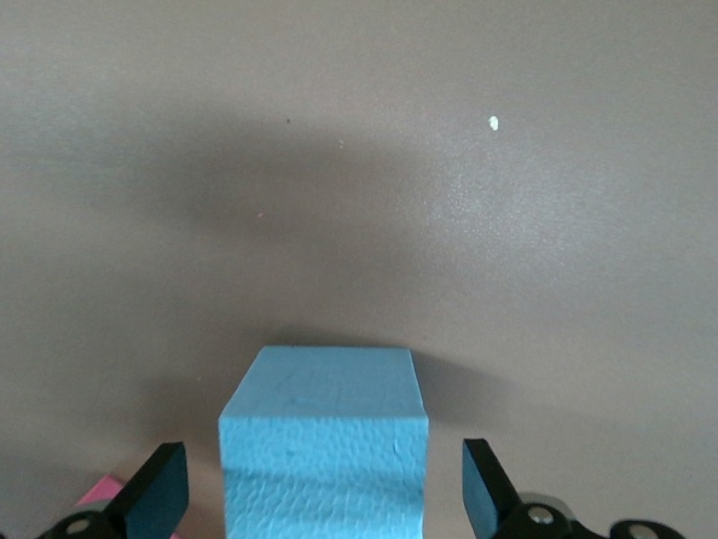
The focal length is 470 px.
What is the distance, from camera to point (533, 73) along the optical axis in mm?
168

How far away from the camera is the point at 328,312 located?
0.604 feet

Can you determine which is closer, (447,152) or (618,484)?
(447,152)

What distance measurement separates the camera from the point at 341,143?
0.569 feet

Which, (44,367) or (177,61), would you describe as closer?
(177,61)

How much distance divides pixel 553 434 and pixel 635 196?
0.326 ft

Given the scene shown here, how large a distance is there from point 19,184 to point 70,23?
0.06 metres

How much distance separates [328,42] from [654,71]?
0.383 feet

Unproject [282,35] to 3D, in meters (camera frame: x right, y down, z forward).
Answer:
(-0.027, -0.084, 0.168)

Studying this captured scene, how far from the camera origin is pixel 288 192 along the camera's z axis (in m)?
0.18

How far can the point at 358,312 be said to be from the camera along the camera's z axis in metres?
0.18

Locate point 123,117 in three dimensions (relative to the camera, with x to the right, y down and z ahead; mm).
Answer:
(-88, -56, 173)

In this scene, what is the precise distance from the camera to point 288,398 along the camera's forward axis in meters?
0.14

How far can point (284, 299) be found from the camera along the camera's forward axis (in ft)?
0.60

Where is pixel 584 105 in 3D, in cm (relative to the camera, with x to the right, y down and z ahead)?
(8.1, -5.9, 17.0)

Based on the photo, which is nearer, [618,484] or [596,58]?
[596,58]

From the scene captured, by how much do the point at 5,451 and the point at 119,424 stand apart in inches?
2.07

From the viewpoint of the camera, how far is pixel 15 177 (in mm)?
178

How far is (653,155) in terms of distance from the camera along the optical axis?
17.2 centimetres

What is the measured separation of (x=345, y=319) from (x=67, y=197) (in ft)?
0.39

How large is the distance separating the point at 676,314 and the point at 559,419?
0.201ft
